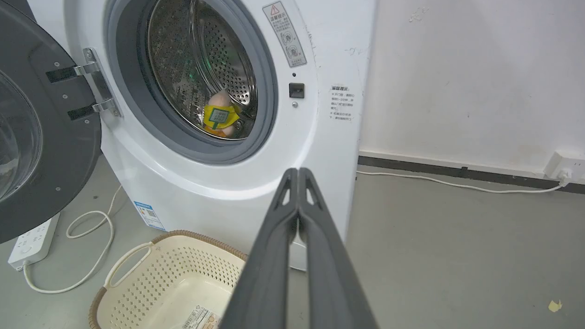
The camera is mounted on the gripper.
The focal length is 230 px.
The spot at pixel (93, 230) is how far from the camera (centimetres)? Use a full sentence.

The spot at pixel (93, 230) appears at a camera distance of 75.6 cm.

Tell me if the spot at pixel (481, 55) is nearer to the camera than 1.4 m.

Yes.

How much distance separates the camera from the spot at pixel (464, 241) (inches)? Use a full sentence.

The distance from the camera to the spot at pixel (464, 241) is 25.7 in.

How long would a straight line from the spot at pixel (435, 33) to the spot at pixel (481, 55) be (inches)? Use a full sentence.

The spot at pixel (435, 33) and the spot at pixel (481, 55) sit about 5.9 in from each other.

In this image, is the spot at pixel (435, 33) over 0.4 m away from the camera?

Yes.

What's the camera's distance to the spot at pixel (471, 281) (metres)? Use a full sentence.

The spot at pixel (471, 281) is at a depth of 0.559 m.

